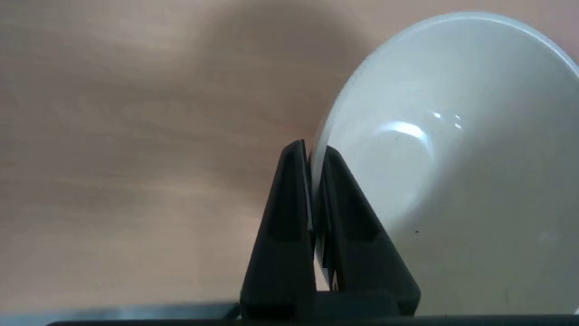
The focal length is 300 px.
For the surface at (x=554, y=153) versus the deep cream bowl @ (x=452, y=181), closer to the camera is the surface at (x=554, y=153).
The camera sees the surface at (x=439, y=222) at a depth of 17cm.
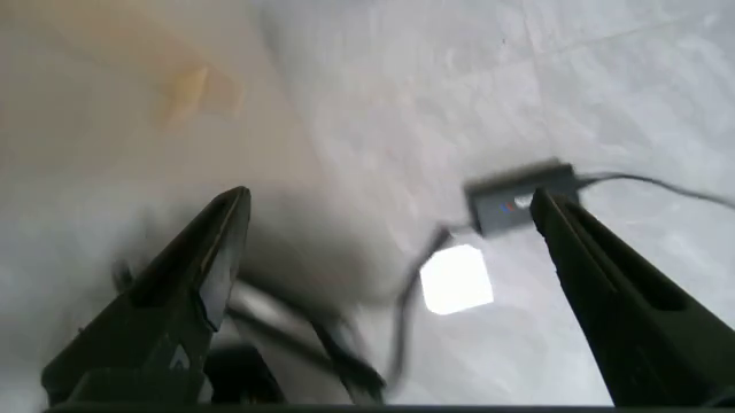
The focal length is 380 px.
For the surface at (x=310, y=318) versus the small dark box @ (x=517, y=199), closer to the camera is the surface at (x=310, y=318).
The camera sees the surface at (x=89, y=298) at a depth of 81cm.
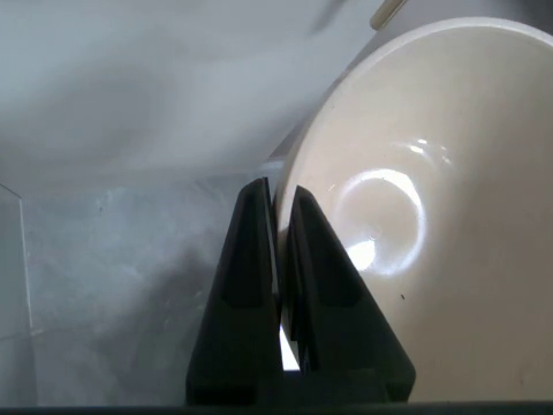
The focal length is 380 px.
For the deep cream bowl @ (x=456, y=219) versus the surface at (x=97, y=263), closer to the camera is the deep cream bowl @ (x=456, y=219).
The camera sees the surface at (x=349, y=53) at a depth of 36cm.
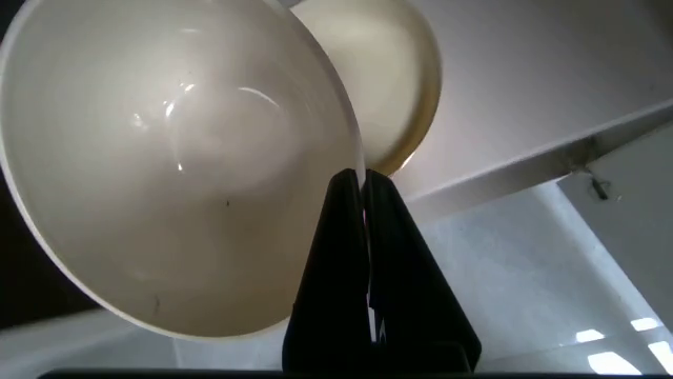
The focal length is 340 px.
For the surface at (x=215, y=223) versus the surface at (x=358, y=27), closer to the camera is the surface at (x=215, y=223).
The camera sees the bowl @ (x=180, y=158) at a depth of 18cm.
